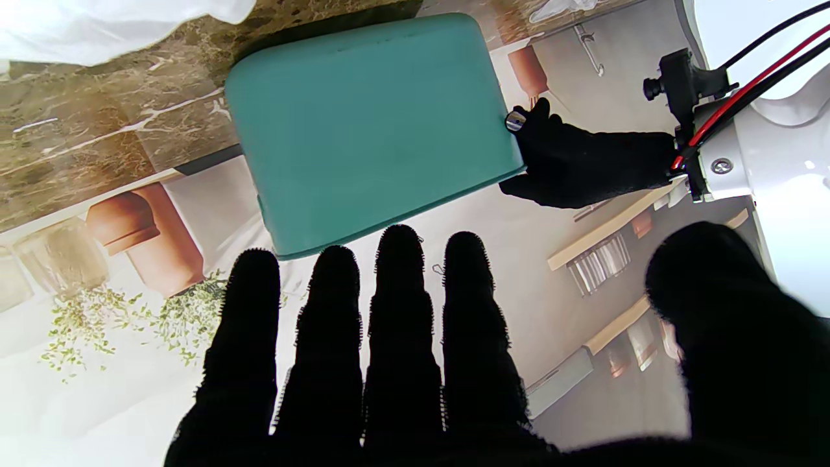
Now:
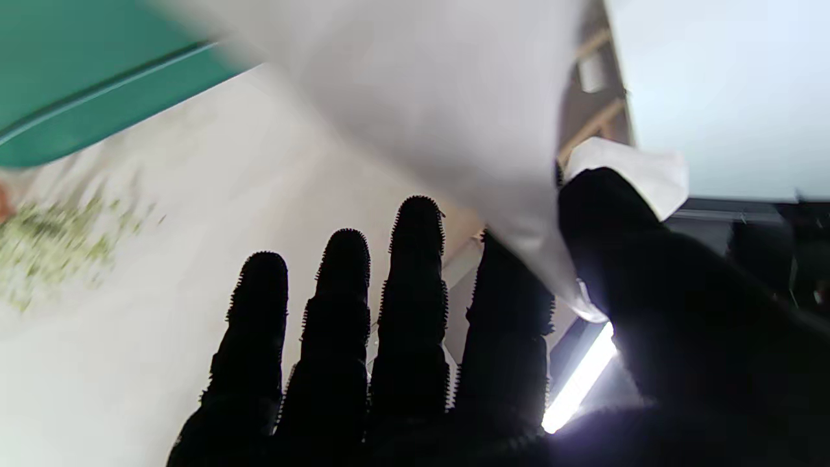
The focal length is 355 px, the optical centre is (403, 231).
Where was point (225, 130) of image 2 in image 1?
hidden
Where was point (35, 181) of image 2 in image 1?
[223, 256]
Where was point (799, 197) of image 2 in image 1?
out of view
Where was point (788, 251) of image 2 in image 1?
out of view
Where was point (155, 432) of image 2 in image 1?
out of view
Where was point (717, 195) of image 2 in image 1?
out of view
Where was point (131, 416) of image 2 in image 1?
out of view
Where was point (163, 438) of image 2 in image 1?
out of view
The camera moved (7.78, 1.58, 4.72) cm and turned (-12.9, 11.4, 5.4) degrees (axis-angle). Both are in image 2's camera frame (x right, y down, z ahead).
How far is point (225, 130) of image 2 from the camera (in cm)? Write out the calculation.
In image 1: hidden, so can't triangulate
Estimated depth ≈ 54.7 cm
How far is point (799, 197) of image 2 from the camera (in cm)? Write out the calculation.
In image 1: out of view, so can't triangulate
Estimated depth ≈ 230.8 cm
